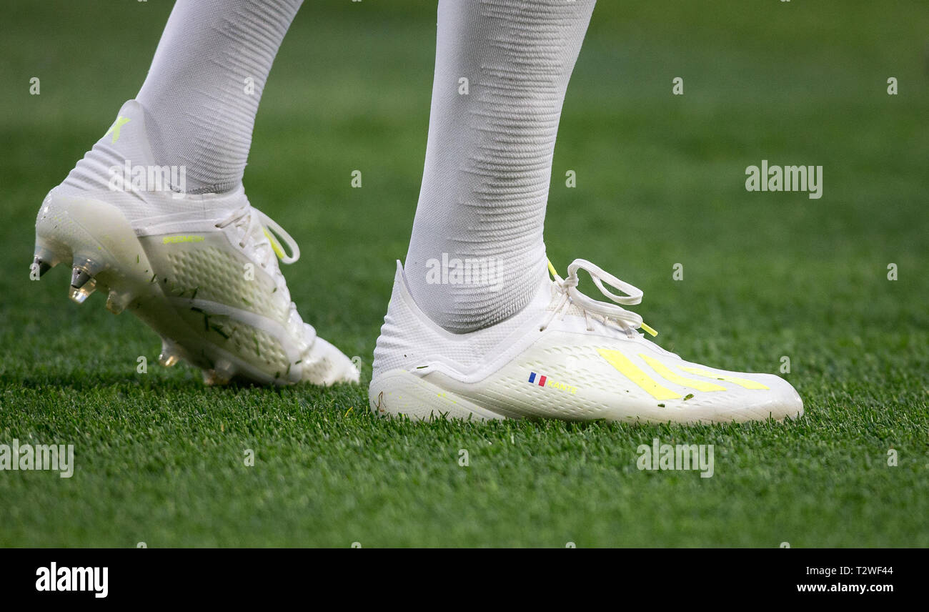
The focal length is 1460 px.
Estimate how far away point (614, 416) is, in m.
0.970
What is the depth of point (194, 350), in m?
1.087
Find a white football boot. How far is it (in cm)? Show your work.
Position in the image: (558, 364)
Endpoints: (376, 349), (796, 393)
Apparent span = √((796 - 376)² + (393 - 349)²) = 422 px
Physical span ≈ 28.3 cm
Distance = focal length × physical span / apparent span = 1460 × 28.3 / 422 = 97.9 cm
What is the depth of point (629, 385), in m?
0.972
